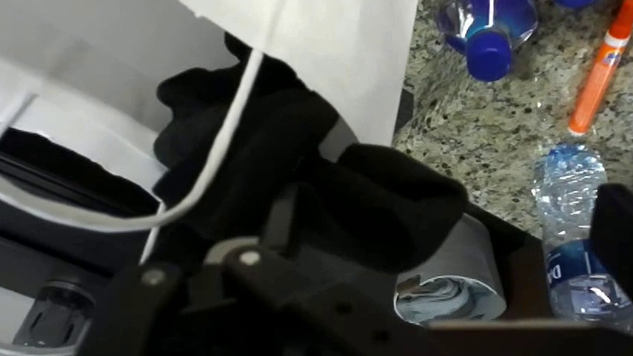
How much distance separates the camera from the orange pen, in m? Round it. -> 0.41 m
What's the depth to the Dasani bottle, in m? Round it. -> 0.42 m
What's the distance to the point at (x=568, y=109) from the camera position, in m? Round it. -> 0.46 m
